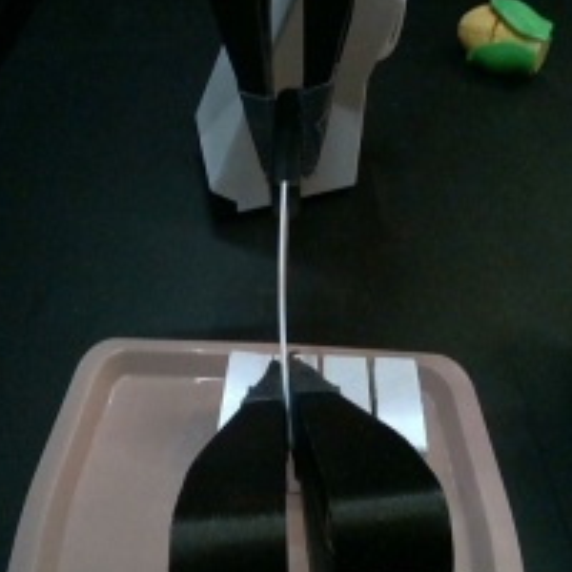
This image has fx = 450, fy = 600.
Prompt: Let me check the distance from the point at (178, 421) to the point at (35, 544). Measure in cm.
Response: 8.1 cm

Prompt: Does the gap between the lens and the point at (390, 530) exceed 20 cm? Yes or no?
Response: no

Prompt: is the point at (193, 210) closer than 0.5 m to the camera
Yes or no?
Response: yes

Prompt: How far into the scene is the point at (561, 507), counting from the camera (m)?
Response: 0.227 m

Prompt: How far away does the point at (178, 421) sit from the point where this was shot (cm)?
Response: 24.9 cm

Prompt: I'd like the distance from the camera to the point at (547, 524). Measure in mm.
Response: 222 mm

